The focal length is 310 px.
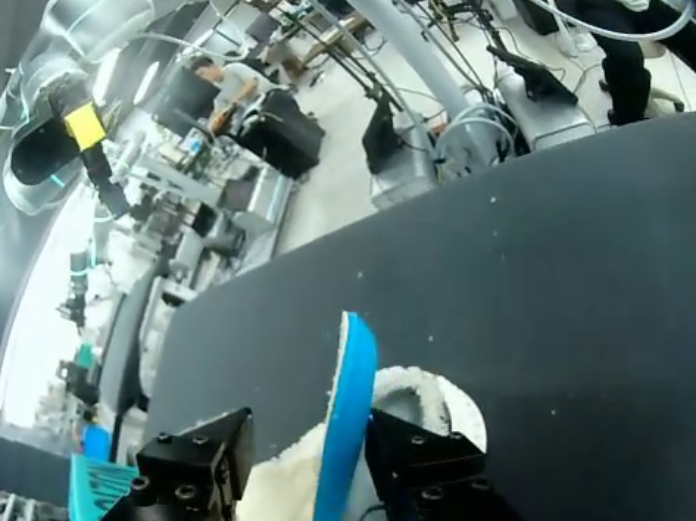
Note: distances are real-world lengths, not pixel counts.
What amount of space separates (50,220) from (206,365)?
5266mm

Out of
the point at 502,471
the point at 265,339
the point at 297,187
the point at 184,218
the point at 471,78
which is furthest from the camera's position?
the point at 184,218

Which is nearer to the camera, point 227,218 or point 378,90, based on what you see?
point 378,90

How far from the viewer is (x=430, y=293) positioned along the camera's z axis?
0.688 feet

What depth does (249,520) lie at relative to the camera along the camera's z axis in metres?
0.118

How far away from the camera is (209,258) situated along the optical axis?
2.806 meters

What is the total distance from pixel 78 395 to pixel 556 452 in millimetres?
5022

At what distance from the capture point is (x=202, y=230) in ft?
7.464

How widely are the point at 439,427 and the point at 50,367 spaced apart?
5387 millimetres

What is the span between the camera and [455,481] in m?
0.066

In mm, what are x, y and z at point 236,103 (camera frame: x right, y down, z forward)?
(-823, -1263, 2114)

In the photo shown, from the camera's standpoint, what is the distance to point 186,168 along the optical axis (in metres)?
2.230

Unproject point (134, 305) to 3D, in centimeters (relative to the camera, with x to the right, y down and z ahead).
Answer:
(-104.4, 19.2, 126.1)

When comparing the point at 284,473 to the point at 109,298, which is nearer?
the point at 284,473

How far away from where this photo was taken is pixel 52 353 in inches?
114.22

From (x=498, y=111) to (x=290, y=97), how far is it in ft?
6.086

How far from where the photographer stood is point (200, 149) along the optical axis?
83.92 inches

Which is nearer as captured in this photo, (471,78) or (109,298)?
(471,78)

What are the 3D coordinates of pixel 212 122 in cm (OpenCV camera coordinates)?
(-94.1, -104.1, 196.5)

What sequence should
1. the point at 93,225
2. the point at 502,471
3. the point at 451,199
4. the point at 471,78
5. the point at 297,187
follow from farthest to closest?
1. the point at 297,187
2. the point at 93,225
3. the point at 471,78
4. the point at 451,199
5. the point at 502,471

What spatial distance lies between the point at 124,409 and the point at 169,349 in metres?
0.712

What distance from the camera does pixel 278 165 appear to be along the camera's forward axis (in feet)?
7.293

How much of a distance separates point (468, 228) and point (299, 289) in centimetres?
18.2
